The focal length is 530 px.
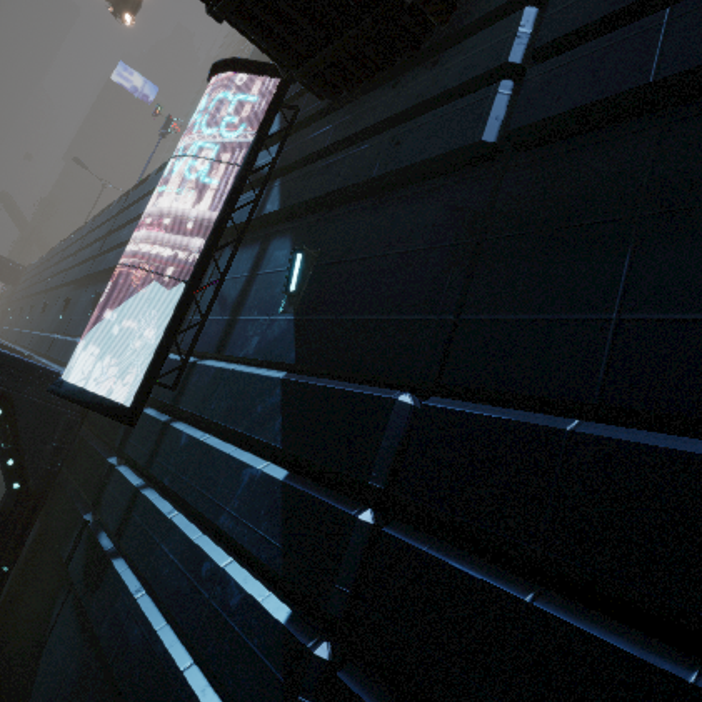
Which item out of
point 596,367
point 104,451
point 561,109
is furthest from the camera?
point 104,451

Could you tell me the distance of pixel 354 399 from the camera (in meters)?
4.72

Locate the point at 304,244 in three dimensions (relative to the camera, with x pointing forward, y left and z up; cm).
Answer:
(714, 66, 148)

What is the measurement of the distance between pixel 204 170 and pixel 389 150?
599 centimetres

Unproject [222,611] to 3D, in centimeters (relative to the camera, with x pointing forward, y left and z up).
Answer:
(490, 117, -230)

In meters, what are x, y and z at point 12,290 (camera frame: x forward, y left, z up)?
(50.32, 33.88, 6.06)

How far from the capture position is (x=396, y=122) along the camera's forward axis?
632 cm

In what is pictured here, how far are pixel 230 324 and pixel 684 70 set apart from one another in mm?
6059

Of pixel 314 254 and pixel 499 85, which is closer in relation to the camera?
pixel 499 85

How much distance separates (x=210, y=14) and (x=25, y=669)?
10.1m

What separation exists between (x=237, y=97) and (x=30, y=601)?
944 inches

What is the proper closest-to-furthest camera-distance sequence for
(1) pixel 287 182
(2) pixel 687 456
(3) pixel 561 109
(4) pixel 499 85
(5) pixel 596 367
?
(2) pixel 687 456 < (5) pixel 596 367 < (3) pixel 561 109 < (4) pixel 499 85 < (1) pixel 287 182

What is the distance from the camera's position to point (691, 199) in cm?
343

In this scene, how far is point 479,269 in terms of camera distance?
453cm

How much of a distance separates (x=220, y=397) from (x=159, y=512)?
1593mm

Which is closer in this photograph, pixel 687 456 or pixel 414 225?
pixel 687 456

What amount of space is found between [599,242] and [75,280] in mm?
21495

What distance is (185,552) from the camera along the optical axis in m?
5.76

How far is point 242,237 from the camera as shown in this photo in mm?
8320

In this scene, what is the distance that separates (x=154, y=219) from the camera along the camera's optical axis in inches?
556

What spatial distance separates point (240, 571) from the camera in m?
5.05

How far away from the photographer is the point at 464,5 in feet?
20.0

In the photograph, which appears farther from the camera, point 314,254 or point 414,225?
point 314,254
